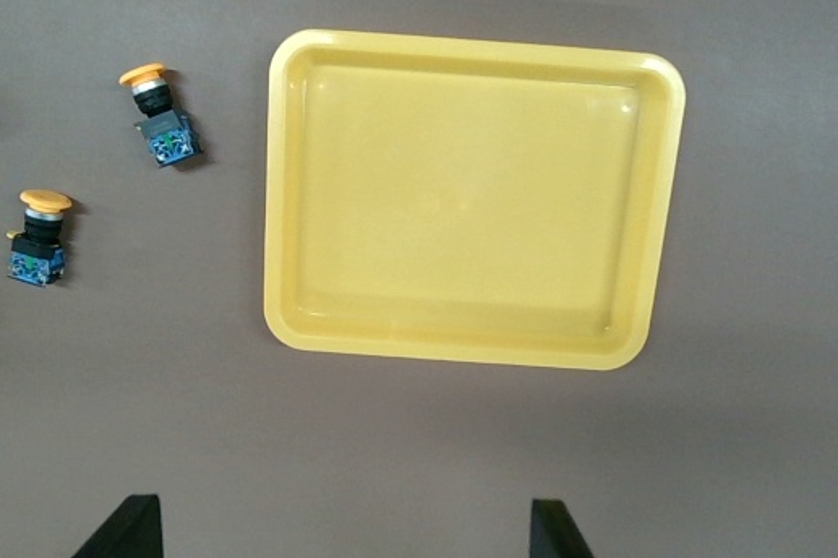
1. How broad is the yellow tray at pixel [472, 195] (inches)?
Probably around 13.1 inches.
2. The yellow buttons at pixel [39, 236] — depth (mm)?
Depth: 533 millimeters.
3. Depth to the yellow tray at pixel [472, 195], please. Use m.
Its depth is about 0.544 meters.
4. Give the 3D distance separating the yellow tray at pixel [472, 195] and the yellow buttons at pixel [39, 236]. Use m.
Somewhere around 0.373 meters.
